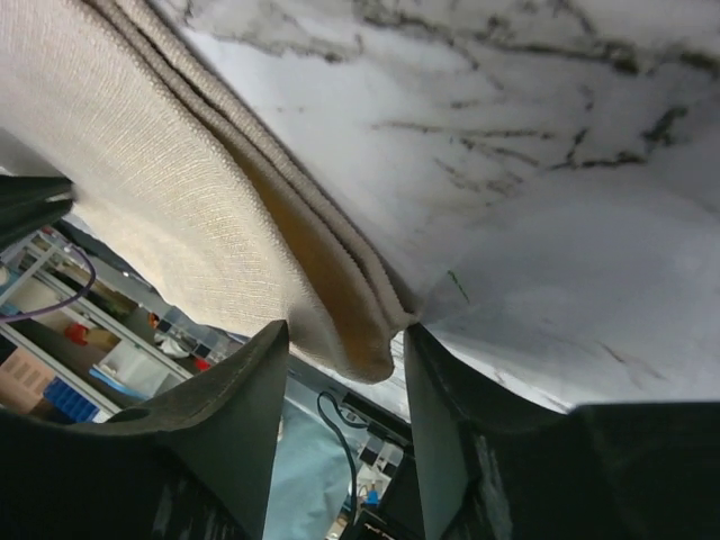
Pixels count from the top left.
State the lateral offset of the cloth @ (188, 188) with respect to the gripper tips.

4.6 centimetres left

Given the gripper's current pointing direction, how far ahead of the fingertips is the cloth @ (188, 188)?

around 2.3 centimetres

